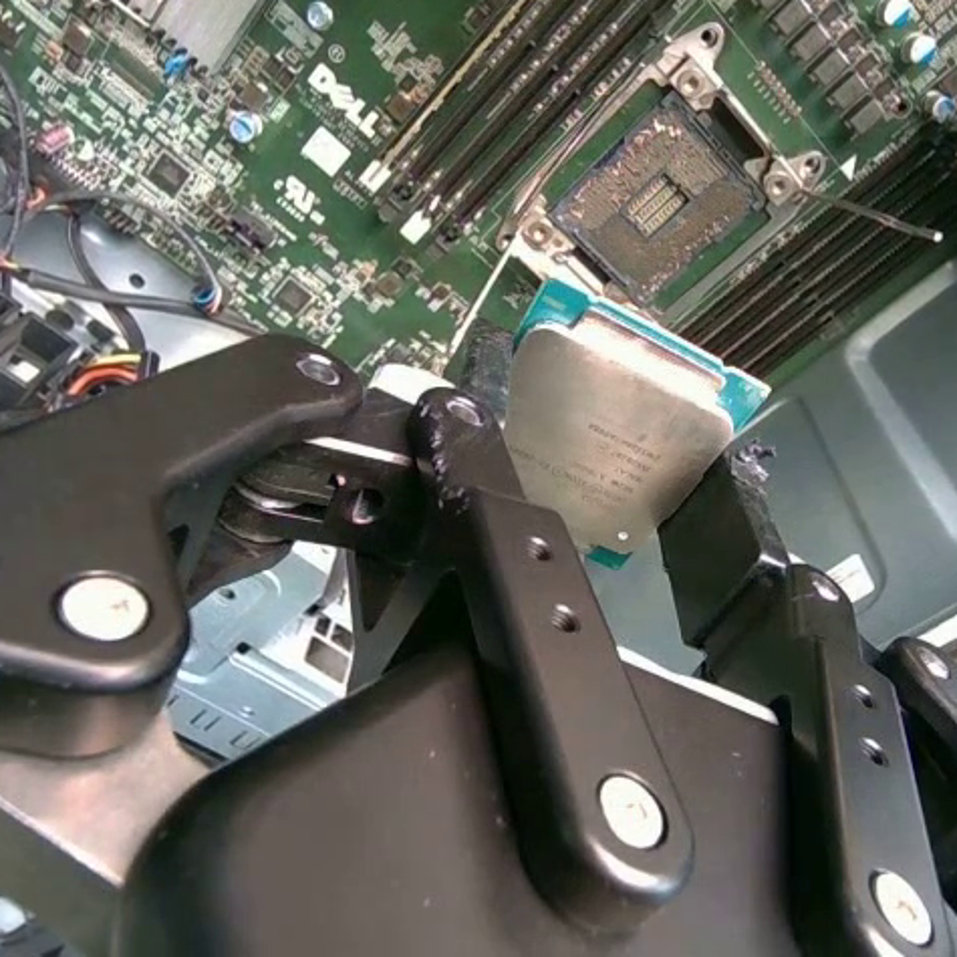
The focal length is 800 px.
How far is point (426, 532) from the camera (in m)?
0.101
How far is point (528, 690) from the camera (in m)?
0.071
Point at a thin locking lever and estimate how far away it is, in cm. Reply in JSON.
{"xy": [887, 218], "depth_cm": 28.4}
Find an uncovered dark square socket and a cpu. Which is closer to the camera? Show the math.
Uncovered dark square socket: pixel (669, 194), depth ≈ 27.9 cm
Cpu: pixel (615, 446), depth ≈ 14.3 cm
Compare the depths: 14.3 < 27.9
Closer to the camera: cpu
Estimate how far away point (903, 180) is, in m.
0.277
